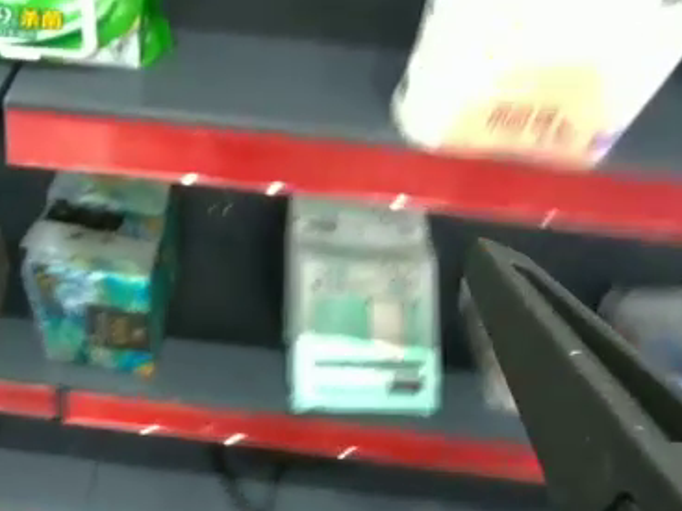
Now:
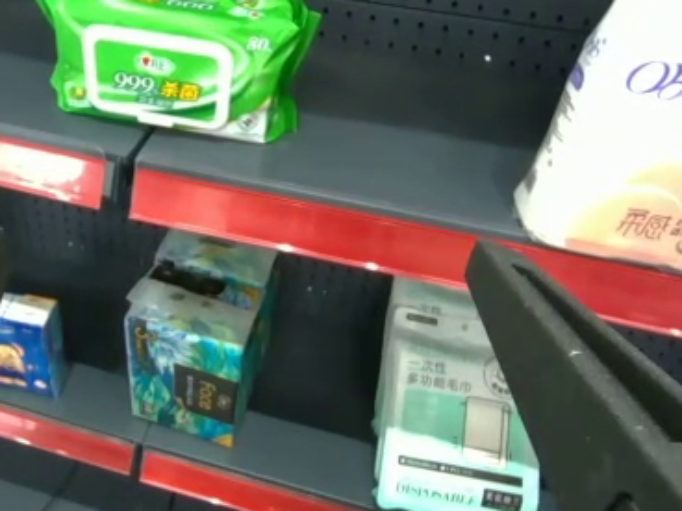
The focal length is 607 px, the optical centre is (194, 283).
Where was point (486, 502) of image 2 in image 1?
[394, 389]
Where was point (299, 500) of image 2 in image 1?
[224, 416]
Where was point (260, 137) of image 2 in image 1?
[135, 62]
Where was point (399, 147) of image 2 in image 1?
[278, 60]
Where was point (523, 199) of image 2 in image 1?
[399, 103]
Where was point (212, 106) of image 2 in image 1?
[78, 33]
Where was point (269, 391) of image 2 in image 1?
[182, 315]
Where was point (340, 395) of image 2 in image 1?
[251, 309]
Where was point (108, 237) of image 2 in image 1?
out of view
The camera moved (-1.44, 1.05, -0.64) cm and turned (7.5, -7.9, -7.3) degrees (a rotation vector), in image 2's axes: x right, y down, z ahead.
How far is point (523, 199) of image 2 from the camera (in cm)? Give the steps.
In image 1: (399, 103)
Lens distortion: small
With the camera's turn undone = (399, 103) rotated by (-7.5, 7.9, 7.3) degrees = (507, 212)
Parallax in x = 507 - 523 = -16 px
Pixels from centre = 507 - 194 = 313 px
Depth = (focal length × move right - pixels from centre × move ahead) / parallax = (607 × (-1.44) - 313 × (-0.64)) / (-16) = (-874.08 - (-200.32)) / (-16) = -673.76 / (-16) = 42.1 cm
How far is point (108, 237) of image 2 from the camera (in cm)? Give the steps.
In image 1: out of view, so can't triangulate
Depth ≈ 85.1 cm
